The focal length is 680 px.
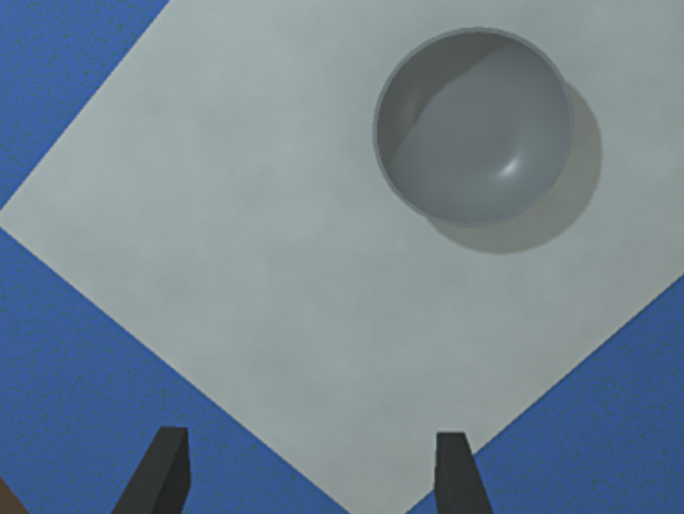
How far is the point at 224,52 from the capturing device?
467 millimetres

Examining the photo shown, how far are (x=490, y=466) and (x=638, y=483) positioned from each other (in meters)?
0.121

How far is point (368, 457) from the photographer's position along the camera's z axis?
0.565m

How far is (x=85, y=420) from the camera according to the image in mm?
570

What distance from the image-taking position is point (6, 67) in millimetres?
480

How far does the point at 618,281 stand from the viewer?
19.99 inches

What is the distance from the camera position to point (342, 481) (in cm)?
57.4

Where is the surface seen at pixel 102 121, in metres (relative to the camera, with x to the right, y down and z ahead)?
(-0.173, -0.099, 0.487)

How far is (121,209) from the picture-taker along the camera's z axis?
1.665 ft

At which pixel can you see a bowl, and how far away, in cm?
(474, 126), 47.2 cm

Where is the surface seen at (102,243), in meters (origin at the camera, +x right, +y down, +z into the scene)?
(-0.182, -0.011, 0.517)

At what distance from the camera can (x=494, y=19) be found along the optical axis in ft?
1.484
